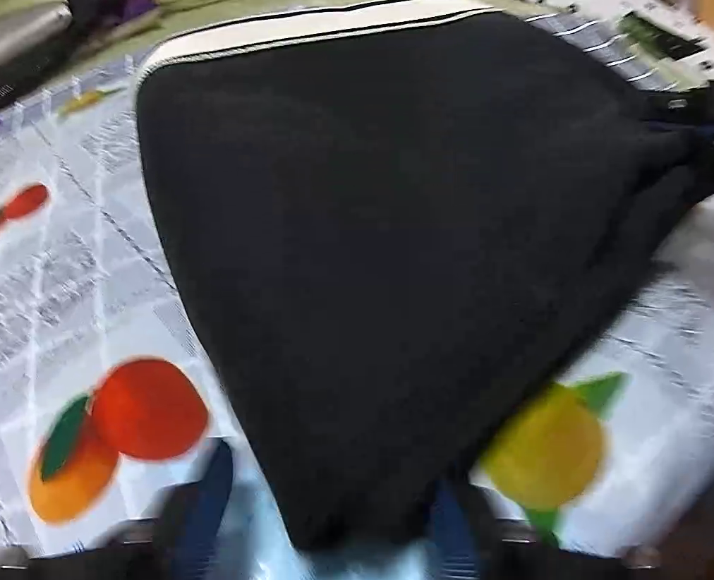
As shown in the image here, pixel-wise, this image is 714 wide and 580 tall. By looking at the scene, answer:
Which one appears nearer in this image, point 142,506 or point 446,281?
point 142,506

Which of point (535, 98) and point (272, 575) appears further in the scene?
point (535, 98)

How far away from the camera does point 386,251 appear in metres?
0.16

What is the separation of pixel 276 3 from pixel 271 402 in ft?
2.54

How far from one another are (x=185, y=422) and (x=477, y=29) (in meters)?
0.29

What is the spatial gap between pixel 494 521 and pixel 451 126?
0.585 feet

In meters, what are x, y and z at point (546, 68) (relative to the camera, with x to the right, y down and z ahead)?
(0.122, -0.144, 0.233)

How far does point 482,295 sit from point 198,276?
0.10 m

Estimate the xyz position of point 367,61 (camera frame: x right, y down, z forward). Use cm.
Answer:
(0.8, -13.3, 22.6)

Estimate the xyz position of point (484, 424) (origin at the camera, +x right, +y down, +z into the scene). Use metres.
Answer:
(0.042, 0.043, 0.133)

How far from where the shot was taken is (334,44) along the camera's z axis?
0.772 ft

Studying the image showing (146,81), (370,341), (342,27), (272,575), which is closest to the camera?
(272,575)

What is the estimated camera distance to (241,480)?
130 millimetres

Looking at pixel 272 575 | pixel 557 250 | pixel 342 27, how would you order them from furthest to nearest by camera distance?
pixel 342 27
pixel 557 250
pixel 272 575

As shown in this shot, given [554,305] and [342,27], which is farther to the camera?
[342,27]

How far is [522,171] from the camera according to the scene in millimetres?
187

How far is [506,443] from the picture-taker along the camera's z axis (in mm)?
140

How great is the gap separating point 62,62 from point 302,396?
719 millimetres

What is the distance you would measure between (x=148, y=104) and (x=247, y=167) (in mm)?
86

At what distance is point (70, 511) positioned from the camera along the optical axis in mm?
116

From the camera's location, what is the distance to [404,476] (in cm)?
12.0

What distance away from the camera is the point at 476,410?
0.14 metres

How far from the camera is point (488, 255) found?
0.16m
